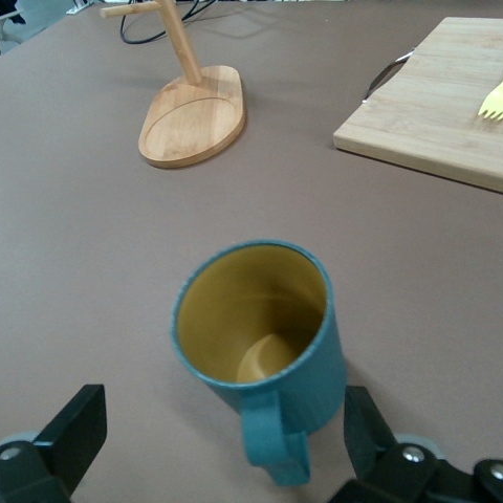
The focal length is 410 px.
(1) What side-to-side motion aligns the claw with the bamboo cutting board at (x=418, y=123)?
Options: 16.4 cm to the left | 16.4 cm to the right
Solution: 16.4 cm to the right
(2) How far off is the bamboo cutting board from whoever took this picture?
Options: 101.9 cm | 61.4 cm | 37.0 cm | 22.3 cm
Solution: 37.0 cm
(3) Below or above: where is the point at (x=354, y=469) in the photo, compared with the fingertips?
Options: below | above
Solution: below
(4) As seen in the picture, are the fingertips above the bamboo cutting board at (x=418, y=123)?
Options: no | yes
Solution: no
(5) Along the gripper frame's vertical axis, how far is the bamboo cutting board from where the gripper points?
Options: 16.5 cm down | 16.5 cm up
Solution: 16.5 cm up
